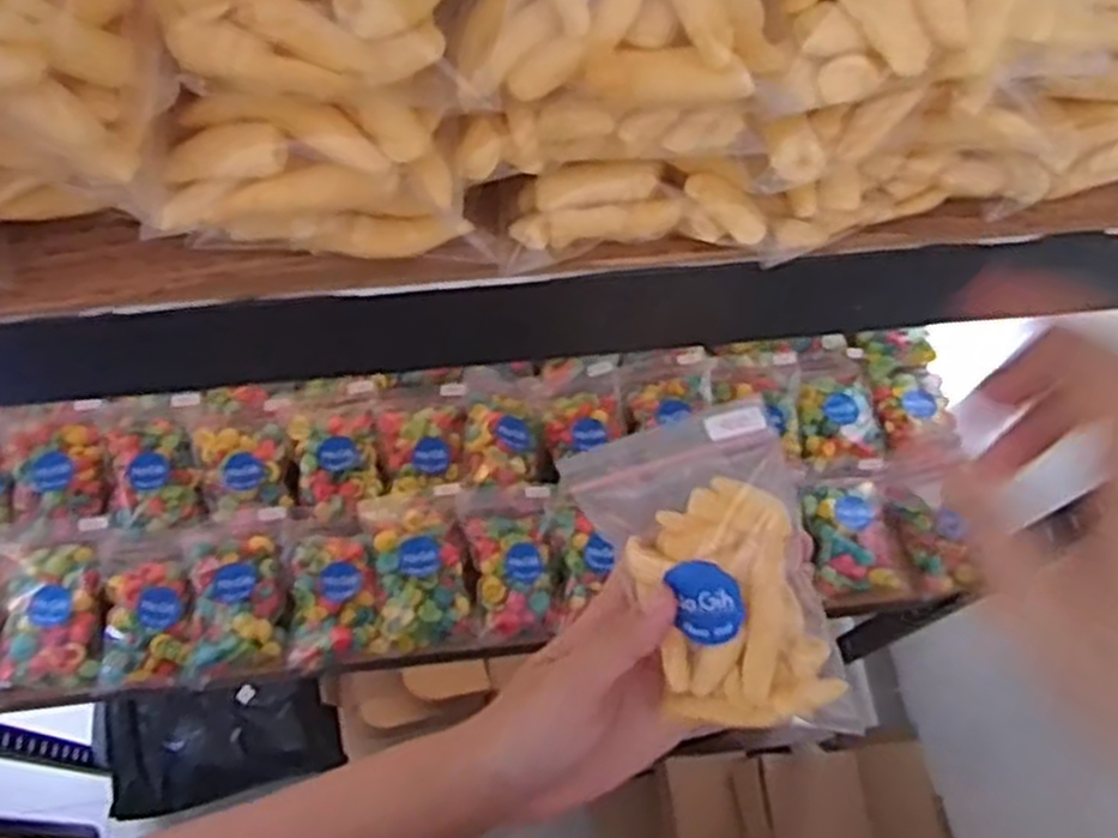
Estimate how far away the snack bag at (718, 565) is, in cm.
32.0
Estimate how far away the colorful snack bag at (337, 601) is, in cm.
68.5
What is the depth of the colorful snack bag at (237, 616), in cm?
68.8
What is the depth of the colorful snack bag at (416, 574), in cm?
69.7
